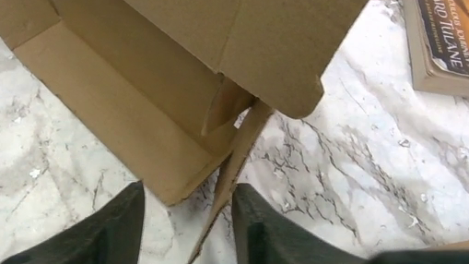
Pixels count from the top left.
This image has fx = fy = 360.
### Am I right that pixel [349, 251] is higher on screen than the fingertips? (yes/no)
No

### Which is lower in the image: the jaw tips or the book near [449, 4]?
The jaw tips

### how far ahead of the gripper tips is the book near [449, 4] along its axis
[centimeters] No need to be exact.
20 centimeters

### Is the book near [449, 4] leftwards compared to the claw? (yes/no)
No

